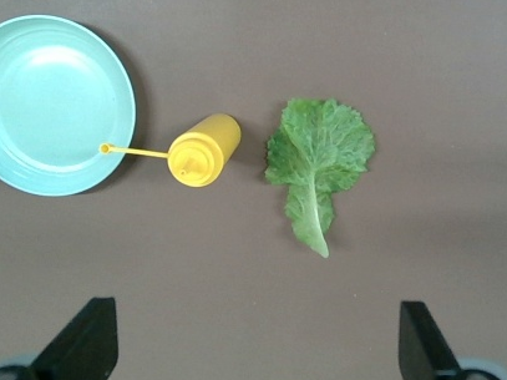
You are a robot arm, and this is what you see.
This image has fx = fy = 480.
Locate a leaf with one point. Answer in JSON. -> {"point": [319, 153]}
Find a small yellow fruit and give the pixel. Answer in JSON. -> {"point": null}
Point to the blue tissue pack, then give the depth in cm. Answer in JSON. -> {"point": null, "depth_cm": null}
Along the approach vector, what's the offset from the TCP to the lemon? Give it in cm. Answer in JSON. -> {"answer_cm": null}
